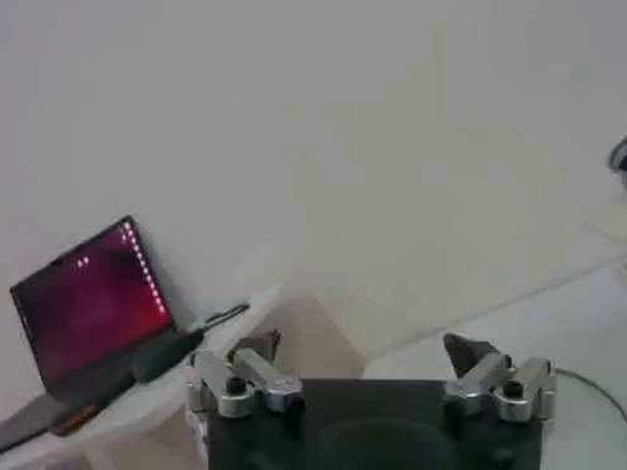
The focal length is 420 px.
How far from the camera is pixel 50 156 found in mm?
892

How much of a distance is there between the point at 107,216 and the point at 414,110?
2.104ft

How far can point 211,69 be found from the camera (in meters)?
0.740

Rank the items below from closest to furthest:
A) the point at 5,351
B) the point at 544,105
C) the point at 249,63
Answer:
1. the point at 544,105
2. the point at 249,63
3. the point at 5,351

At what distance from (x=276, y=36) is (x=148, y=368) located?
0.540m

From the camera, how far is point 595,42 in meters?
0.551

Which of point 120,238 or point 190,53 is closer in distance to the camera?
point 190,53

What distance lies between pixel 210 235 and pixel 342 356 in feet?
1.133

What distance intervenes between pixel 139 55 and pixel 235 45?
19.0 centimetres

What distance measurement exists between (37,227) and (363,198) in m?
0.725

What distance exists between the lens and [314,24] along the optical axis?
2.182 ft

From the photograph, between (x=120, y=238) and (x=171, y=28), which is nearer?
(x=171, y=28)

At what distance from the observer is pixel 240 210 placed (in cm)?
79.0

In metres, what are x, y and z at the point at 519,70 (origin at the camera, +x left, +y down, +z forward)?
(-0.299, -0.238, 0.590)

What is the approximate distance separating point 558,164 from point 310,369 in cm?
57.4

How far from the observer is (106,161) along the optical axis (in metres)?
0.854

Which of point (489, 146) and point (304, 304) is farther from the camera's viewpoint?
point (304, 304)

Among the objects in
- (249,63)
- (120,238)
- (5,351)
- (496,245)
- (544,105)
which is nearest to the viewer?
(544,105)

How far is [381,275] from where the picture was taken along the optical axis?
2.426 ft

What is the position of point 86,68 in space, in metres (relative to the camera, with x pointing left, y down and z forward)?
(0.424, -0.312, 0.816)

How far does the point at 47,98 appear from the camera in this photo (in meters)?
0.859

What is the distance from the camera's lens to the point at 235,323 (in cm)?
65.8

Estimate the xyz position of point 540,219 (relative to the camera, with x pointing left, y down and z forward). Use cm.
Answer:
(-35.6, -2.5, 63.4)
